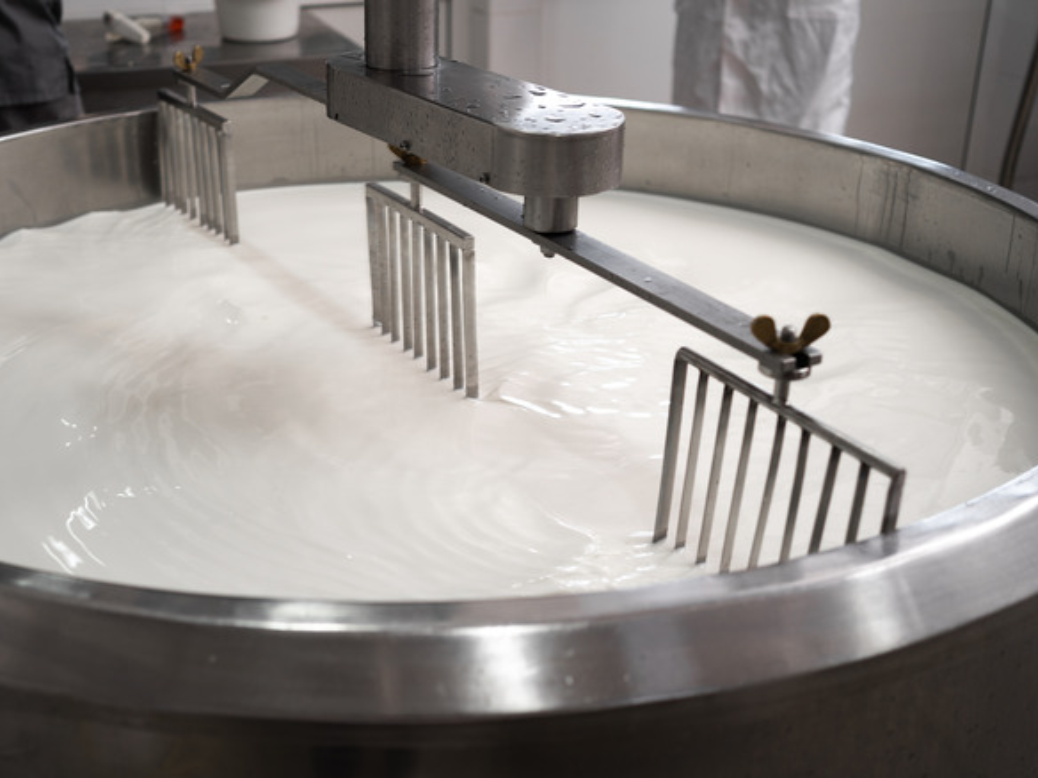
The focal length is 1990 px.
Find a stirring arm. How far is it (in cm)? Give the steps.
Pixel: (509, 158)
Endpoints: (194, 52), (818, 356)
Apparent size = sqrt((818 - 194)^2 + (356 - 52)^2) = 694 px
Physical size: about 71.9 cm
Depth = focal length * physical size / apparent size = 1990 * 71.9 / 694 = 206.2 cm
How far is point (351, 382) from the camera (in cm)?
242.2
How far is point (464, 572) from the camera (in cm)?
198.4
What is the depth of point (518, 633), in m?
1.554
